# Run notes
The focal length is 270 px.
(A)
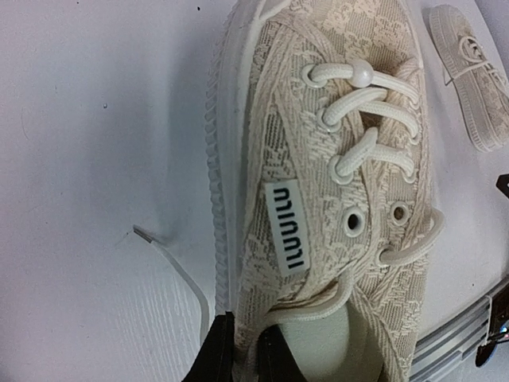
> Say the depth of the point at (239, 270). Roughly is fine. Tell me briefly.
Approximately 8 centimetres.
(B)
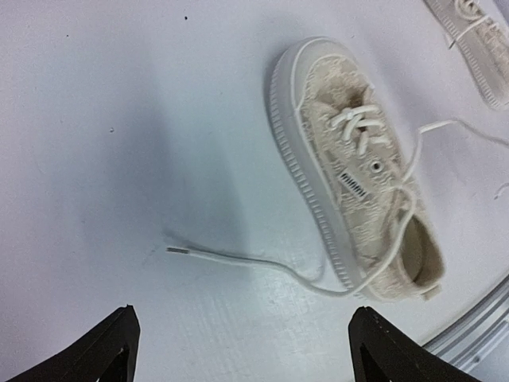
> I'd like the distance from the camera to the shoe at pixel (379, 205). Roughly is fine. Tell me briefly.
The camera is 17 centimetres from the shoe at pixel (379, 205).
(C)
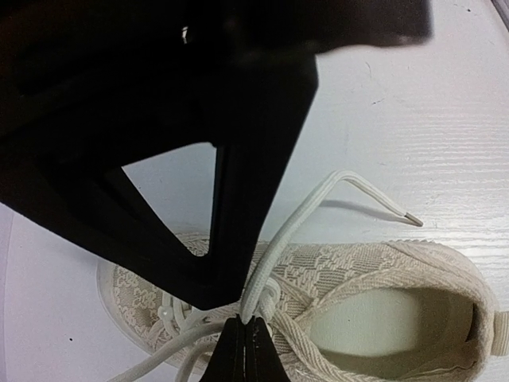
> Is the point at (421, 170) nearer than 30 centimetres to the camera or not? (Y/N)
Y
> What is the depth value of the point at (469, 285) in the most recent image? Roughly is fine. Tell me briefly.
It's roughly 6 centimetres from the lens.
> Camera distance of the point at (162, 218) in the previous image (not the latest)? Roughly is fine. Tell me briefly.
It's 23 centimetres away.
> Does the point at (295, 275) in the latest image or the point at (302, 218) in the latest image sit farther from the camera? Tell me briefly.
The point at (302, 218) in the latest image is the farther one.
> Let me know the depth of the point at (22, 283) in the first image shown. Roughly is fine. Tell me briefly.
The point at (22, 283) in the first image shown sits about 19 centimetres away.
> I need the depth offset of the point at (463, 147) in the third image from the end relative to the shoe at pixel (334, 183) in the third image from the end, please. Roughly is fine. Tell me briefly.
by 24 centimetres
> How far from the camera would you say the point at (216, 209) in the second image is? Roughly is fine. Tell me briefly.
23 centimetres.
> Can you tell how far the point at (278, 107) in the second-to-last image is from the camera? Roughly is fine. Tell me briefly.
Around 22 centimetres.
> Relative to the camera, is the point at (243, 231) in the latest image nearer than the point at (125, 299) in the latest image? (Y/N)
Y
